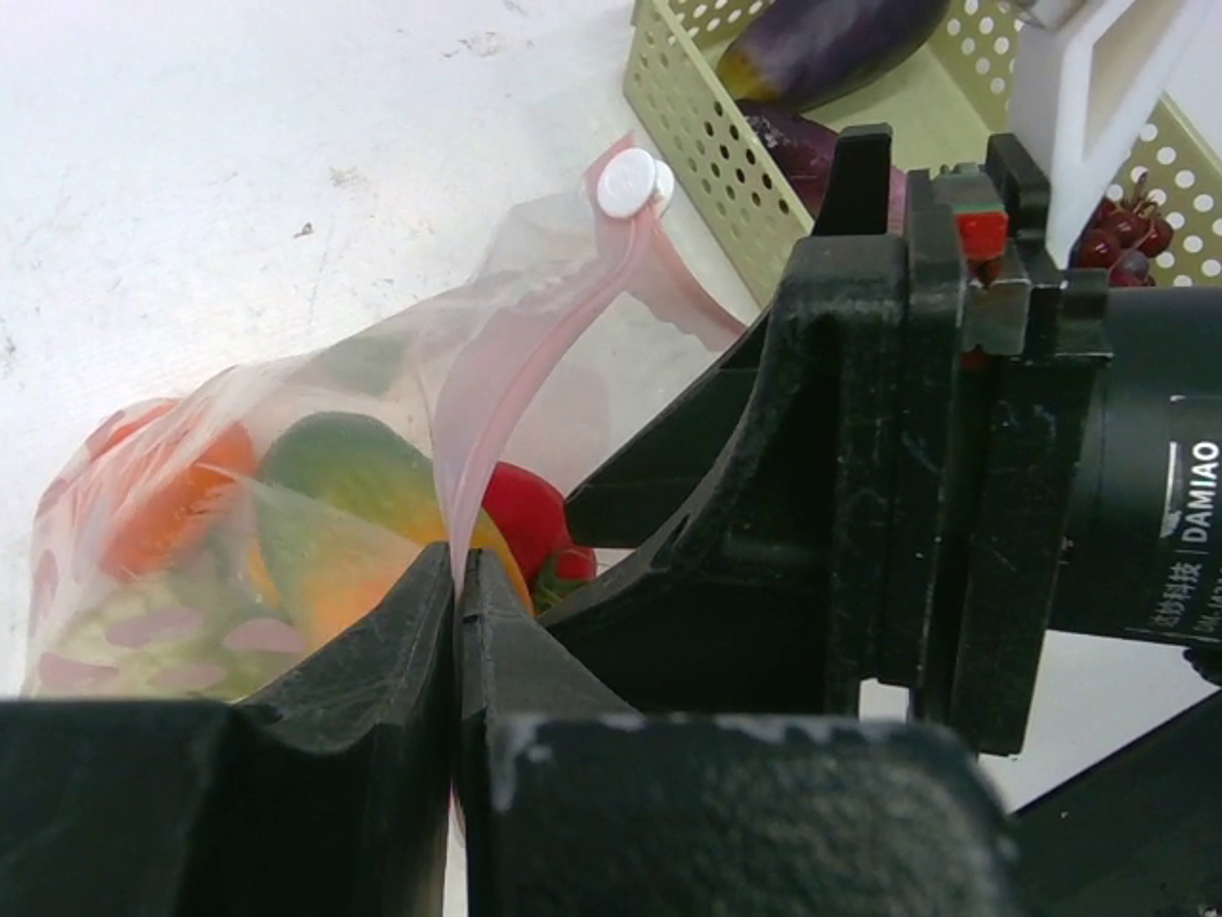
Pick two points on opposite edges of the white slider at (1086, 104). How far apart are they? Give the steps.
True size ≈ 1.9 cm
Edges: (1015, 65), (1136, 133)
Apparent size = √((1136 − 1015)² + (133 − 65)²) = 139 px
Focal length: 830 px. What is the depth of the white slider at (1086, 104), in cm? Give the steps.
Depth = focal length × true size ÷ apparent size = 830 × 1.9 ÷ 139 = 11.3 cm
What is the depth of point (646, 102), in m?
0.459
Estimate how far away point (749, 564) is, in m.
0.118
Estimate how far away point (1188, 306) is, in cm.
11.8
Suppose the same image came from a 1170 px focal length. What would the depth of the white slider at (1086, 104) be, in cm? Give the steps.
Depth = focal length × true size ÷ apparent size = 1170 × 1.9 ÷ 139 = 16.0 cm
